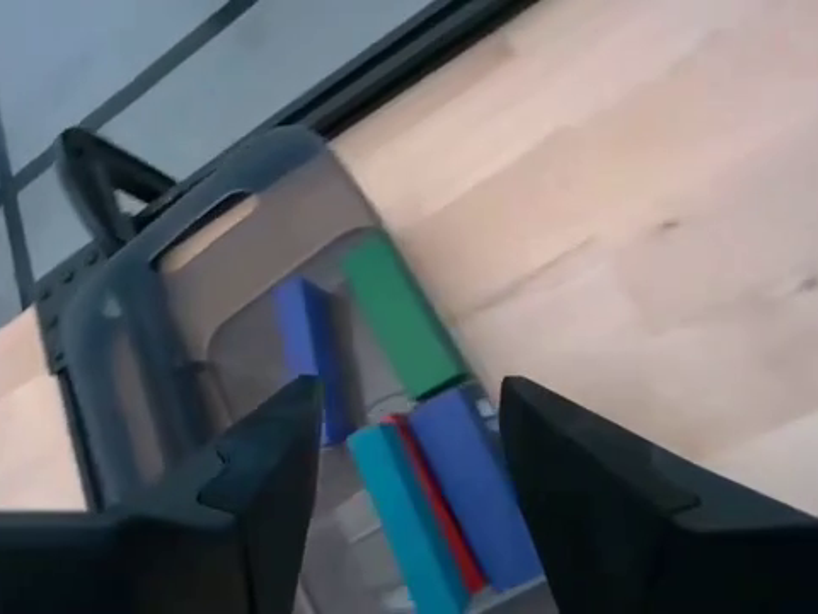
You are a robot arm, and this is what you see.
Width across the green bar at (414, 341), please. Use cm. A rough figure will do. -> 3 cm
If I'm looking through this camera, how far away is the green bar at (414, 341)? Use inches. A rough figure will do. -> 9 in
